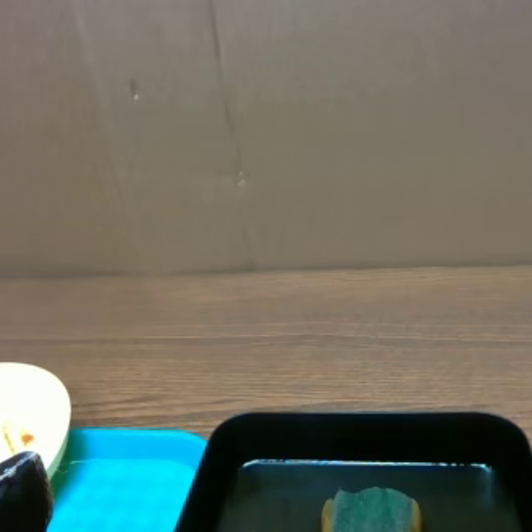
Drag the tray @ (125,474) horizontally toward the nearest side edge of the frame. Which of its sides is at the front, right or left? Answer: Left.
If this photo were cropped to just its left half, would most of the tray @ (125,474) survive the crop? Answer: Yes.
